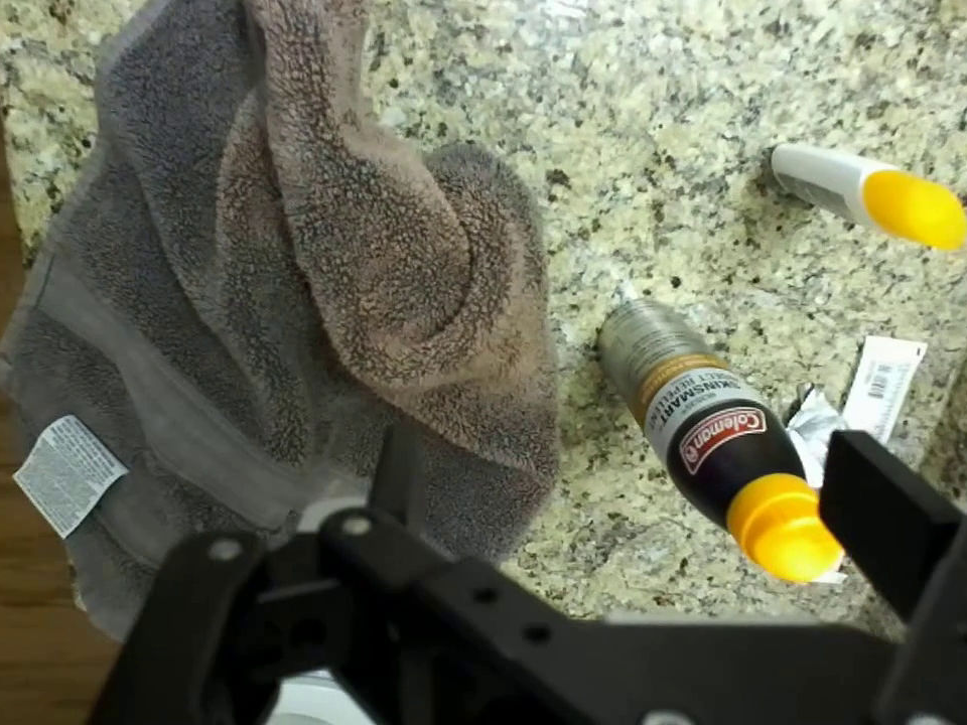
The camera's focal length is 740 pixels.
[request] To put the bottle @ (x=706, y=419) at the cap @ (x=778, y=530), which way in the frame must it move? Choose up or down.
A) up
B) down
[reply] B
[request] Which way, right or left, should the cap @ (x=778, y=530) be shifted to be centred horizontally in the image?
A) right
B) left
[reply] B
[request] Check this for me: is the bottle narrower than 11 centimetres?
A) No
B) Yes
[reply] B
